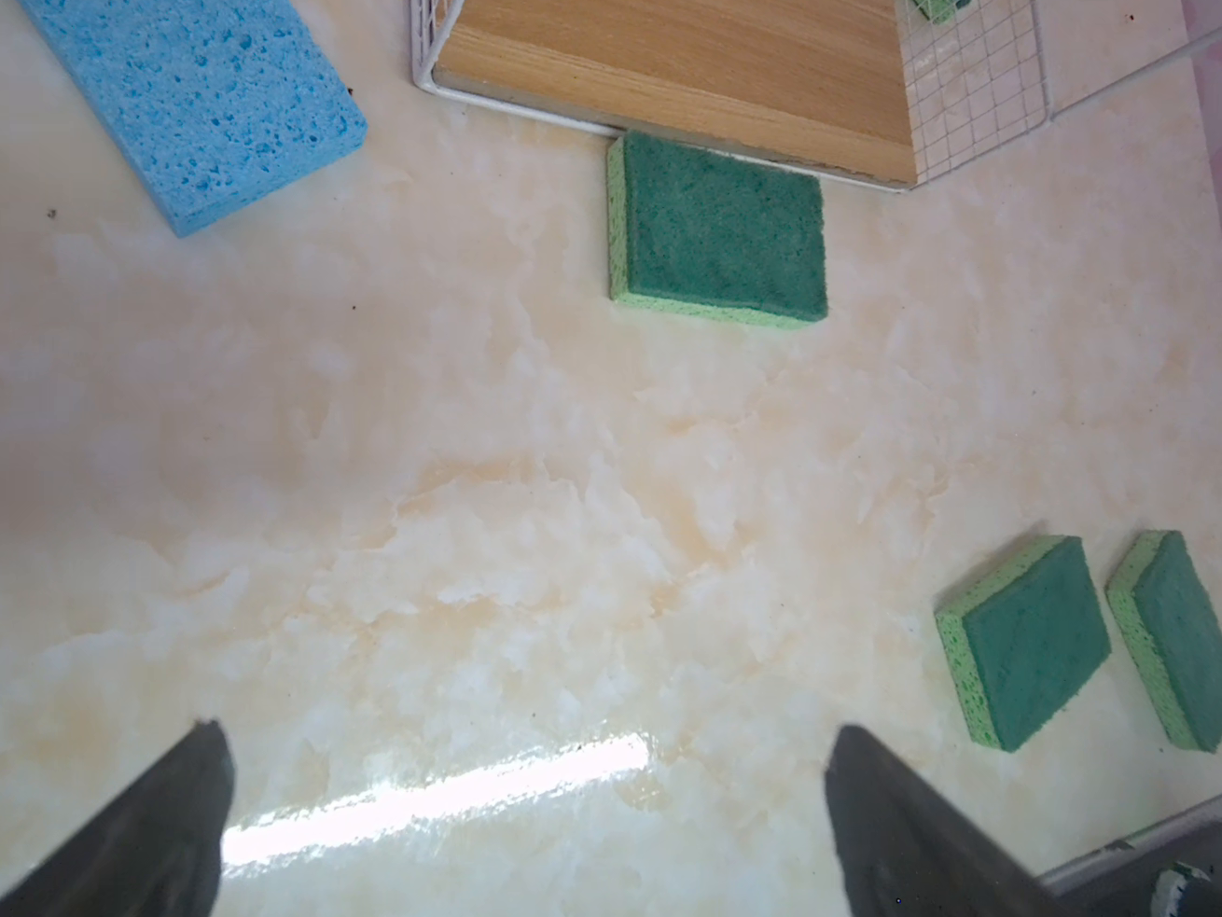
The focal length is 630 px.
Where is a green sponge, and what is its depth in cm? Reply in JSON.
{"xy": [717, 246], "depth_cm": 28.7}
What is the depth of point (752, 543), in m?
0.30
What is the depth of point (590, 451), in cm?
26.8
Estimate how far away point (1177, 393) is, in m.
0.48
